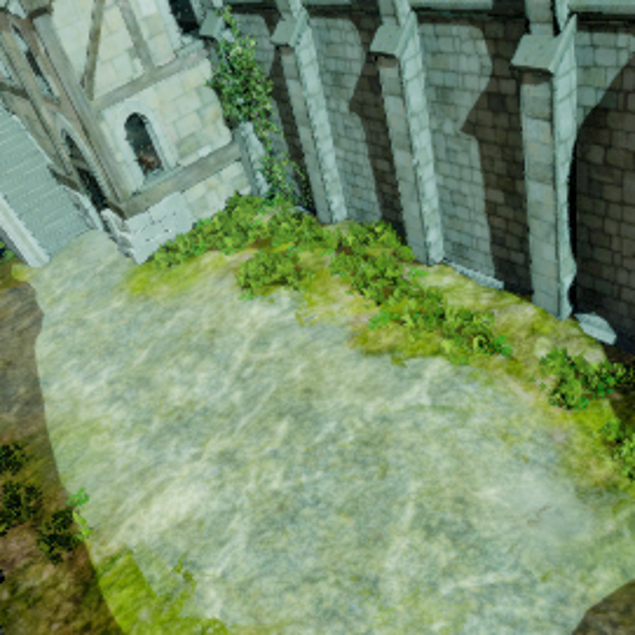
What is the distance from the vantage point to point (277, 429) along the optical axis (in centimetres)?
1411

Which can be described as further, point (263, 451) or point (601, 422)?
point (263, 451)

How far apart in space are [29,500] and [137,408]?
296 centimetres

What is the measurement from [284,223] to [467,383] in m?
8.48

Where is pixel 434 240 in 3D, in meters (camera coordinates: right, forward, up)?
(2.65, 17.29, 1.71)

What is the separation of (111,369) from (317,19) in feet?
31.1

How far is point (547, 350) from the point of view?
1427cm

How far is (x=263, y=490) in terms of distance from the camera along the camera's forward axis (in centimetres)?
1291

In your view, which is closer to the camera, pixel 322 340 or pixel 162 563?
pixel 162 563

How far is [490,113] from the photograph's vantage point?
14506mm

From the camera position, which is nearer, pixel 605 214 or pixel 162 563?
pixel 162 563

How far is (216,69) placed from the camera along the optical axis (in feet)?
69.4

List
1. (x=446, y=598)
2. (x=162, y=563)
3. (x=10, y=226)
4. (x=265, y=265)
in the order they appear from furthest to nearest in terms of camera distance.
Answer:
(x=10, y=226) → (x=265, y=265) → (x=162, y=563) → (x=446, y=598)

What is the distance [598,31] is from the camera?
11.9 meters

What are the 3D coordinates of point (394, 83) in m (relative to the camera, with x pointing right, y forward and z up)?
(1.54, 15.50, 4.68)

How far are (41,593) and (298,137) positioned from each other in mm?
12346

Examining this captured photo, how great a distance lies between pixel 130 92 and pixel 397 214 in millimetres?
8055

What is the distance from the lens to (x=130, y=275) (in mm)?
21835

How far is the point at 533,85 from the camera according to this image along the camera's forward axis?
1270cm

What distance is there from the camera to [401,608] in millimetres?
10336

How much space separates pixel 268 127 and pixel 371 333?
8.60 metres

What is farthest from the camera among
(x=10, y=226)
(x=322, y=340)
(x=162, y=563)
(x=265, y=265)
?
(x=10, y=226)

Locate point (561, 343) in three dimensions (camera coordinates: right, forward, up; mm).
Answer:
(4637, 14394, -537)
